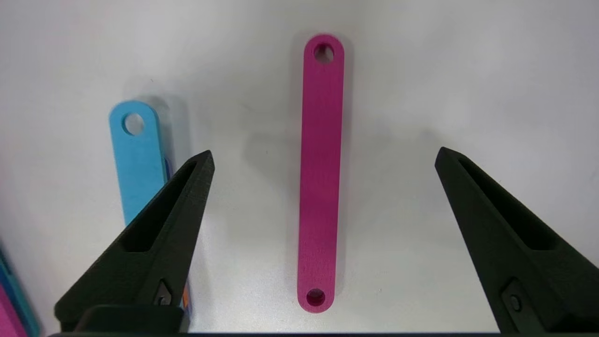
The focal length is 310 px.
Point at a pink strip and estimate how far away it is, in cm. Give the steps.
Position in the image: (323, 74)
Edges: (315, 312), (324, 35)
Span in the image = √((324 − 315)² + (312 − 35)²) = 277 px
Physical span ≈ 12.8 cm
Depth = focal length × physical span / span in the image = 310 × 12.8 / 277 = 14.3 cm
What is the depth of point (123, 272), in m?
0.07
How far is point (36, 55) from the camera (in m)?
0.14
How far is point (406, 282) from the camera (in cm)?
15.1
